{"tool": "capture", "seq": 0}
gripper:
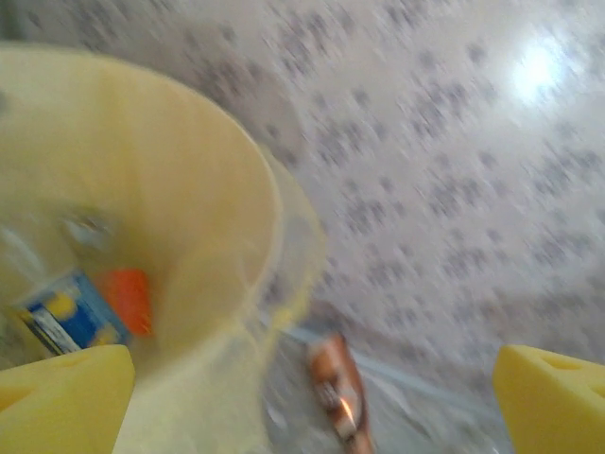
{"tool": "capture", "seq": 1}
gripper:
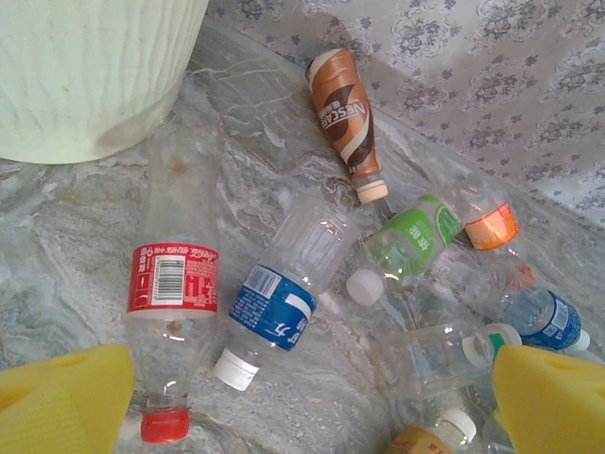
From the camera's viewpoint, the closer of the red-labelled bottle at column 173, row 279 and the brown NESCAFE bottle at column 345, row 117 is the red-labelled bottle.
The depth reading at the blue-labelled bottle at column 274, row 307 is 27.4 cm.
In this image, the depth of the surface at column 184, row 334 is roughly 26.4 cm.
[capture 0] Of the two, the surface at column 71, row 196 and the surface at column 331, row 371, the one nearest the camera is the surface at column 71, row 196.
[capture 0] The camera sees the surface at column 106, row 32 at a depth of 31.5 cm.
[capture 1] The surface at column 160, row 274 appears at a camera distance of 24.9 cm.
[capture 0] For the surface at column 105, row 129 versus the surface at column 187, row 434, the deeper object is the surface at column 105, row 129.
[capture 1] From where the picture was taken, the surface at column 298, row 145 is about 41.0 cm away.
